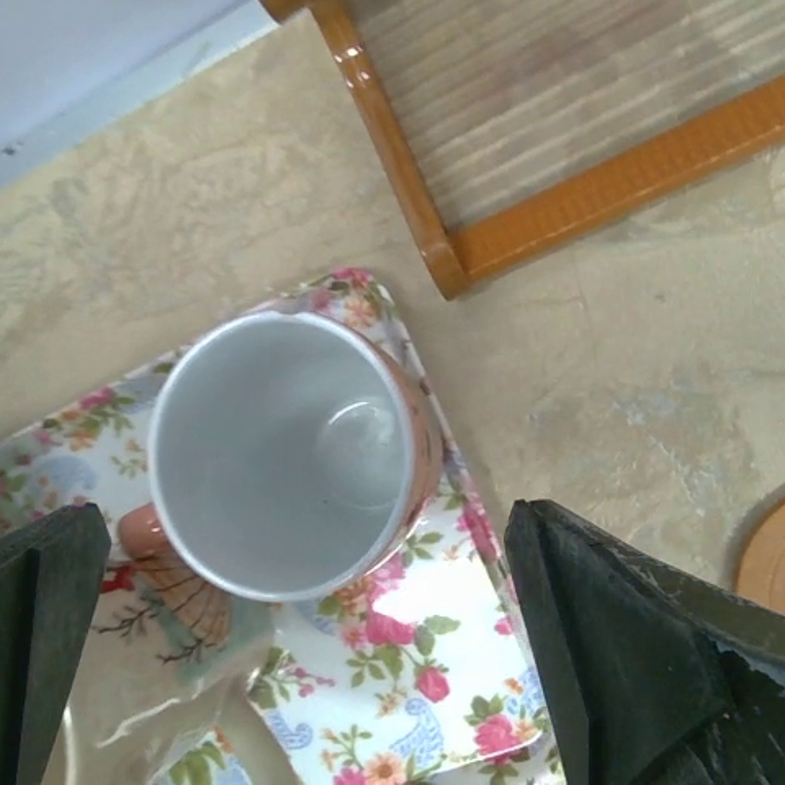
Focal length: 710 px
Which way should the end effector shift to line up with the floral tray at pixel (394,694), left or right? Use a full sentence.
From the hand's current position, the floral tray at pixel (394,694) is to the right.
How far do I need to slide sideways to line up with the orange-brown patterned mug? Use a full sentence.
The lateral move that lines the hand up with the orange-brown patterned mug is 0.7 centimeters right.
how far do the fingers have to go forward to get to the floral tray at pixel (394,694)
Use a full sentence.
In the gripper's forward direction, the gap from the tips to the floral tray at pixel (394,694) measures 2.1 centimeters.
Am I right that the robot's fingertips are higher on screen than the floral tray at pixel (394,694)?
Yes.
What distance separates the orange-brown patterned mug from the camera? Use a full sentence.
Along the camera's viewing axis, the orange-brown patterned mug is 29.6 centimeters out.
